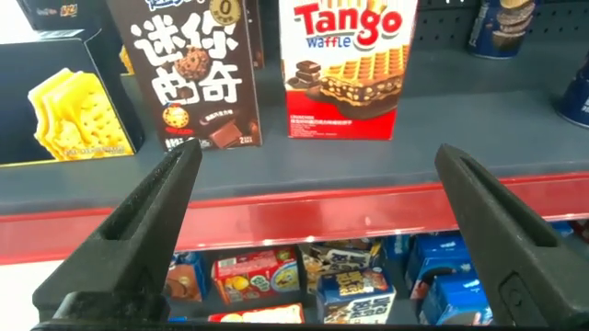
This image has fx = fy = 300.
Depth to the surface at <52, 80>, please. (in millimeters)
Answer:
231 mm.
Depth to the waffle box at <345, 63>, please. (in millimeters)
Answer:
240 mm.
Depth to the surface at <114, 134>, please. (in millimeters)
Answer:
266 mm.
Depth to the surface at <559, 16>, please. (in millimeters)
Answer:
474 mm.
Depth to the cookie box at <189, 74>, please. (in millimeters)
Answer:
229 mm.
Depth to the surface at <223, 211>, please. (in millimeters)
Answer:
234 mm.
